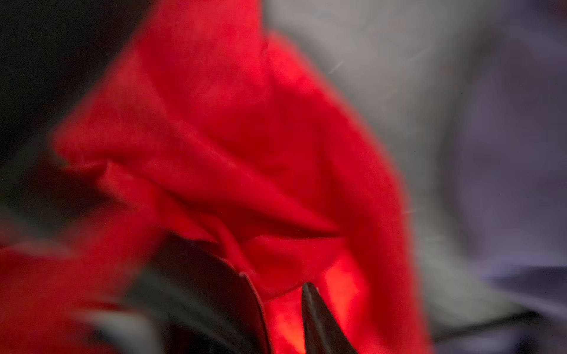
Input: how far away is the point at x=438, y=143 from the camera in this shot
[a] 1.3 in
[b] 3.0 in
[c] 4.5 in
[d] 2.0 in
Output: c
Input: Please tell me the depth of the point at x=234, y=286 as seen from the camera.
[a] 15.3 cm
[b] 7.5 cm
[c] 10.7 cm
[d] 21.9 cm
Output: b
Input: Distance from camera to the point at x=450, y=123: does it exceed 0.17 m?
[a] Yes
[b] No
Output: b
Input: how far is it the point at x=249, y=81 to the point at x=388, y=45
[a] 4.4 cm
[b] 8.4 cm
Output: b
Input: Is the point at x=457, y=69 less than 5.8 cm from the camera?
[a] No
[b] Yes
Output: a
